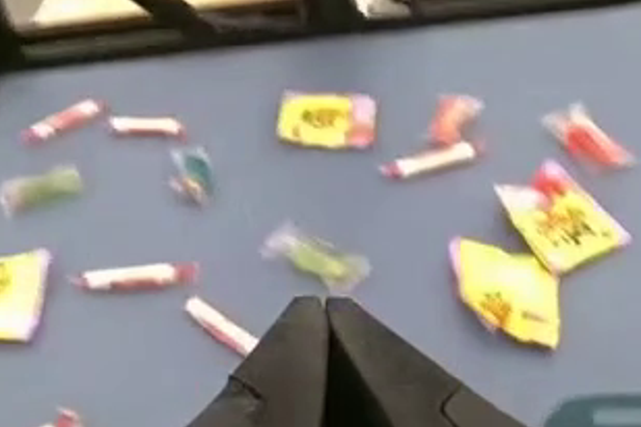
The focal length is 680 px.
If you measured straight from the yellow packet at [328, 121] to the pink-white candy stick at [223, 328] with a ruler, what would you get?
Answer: Looks like 232 mm.
